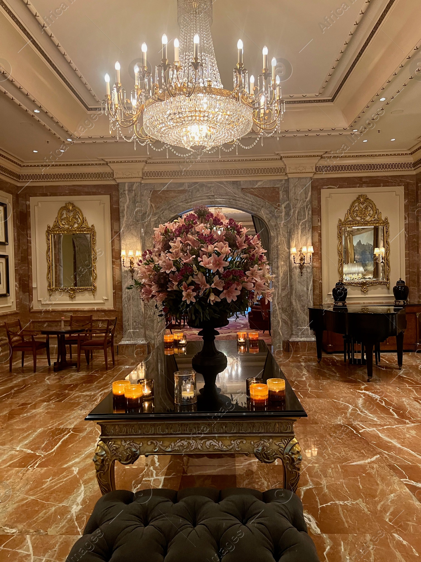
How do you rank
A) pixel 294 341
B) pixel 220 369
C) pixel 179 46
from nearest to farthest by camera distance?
1. pixel 220 369
2. pixel 179 46
3. pixel 294 341

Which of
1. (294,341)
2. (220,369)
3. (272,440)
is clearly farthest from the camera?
(294,341)

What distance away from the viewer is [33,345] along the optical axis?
6508 mm

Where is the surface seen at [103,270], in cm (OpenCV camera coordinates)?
(-225, -23, 811)

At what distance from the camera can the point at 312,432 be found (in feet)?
12.4

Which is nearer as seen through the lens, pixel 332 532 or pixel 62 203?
pixel 332 532

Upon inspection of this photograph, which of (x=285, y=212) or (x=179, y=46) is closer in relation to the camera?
(x=179, y=46)

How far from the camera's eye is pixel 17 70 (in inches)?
180

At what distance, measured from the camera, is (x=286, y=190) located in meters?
7.94

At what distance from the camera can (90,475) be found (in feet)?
9.92

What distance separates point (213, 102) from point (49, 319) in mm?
6323

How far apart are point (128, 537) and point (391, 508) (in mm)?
1935

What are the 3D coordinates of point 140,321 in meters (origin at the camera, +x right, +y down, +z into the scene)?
(-1.44, 0.84, 7.91)

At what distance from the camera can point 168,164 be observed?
7.88 metres

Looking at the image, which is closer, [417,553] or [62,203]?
[417,553]

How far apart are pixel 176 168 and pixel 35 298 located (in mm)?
4045

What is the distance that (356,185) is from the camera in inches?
312

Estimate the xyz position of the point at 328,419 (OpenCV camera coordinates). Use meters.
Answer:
(1.26, 1.48, 4.10)

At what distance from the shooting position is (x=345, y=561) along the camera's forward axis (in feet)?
6.71

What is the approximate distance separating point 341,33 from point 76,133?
433cm

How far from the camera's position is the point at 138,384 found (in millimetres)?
2182

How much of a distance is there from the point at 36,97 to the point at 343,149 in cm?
545

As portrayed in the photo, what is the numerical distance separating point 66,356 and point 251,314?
615 cm
